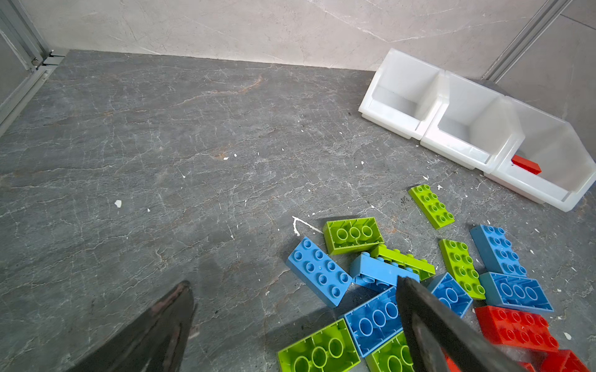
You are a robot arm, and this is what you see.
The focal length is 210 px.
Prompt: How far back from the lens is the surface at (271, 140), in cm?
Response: 33.9 centimeters

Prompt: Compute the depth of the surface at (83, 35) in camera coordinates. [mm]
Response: 398 millimeters

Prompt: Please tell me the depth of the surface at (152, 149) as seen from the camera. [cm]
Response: 28.8 centimeters

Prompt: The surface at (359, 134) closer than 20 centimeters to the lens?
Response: no

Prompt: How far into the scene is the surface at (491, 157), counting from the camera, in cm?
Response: 34.3 centimeters

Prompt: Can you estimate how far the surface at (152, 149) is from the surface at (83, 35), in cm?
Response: 32.2 centimeters

